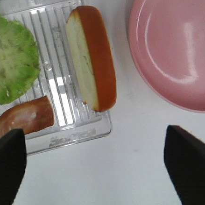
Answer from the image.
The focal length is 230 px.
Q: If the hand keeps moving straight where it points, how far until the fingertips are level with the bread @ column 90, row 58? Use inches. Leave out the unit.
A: 3.1
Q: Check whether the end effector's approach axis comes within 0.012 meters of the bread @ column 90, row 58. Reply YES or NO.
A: NO.
